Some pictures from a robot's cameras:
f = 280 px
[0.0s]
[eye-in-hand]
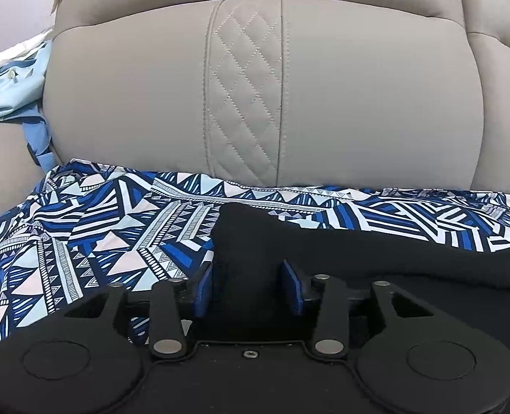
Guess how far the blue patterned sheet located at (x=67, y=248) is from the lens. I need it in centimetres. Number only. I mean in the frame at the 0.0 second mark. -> 20.6
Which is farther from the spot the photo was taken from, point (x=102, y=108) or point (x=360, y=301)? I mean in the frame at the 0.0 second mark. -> point (x=102, y=108)
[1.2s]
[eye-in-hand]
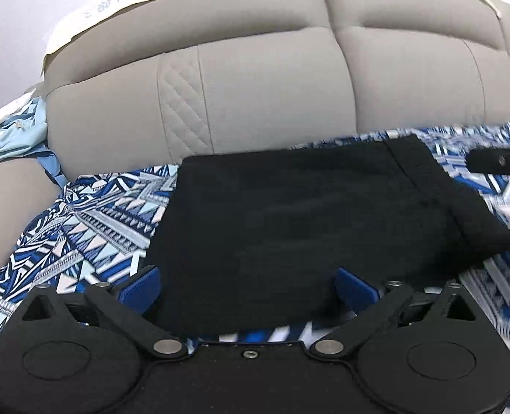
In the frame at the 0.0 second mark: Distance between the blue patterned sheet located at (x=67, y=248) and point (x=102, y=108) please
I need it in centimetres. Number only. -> 20.1
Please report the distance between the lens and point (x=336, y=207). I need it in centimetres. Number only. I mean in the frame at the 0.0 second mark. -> 26.6
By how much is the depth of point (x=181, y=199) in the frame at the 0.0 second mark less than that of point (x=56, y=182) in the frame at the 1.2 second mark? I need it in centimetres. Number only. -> 17.9
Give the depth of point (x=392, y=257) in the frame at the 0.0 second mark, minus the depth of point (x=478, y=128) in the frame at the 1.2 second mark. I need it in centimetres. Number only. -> -32.9
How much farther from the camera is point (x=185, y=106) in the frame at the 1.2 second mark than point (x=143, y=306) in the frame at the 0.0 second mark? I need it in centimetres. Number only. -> 38.6
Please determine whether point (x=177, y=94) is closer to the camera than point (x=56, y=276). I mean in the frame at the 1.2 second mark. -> No
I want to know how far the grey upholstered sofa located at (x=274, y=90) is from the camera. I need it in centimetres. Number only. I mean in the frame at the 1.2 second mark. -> 47.2
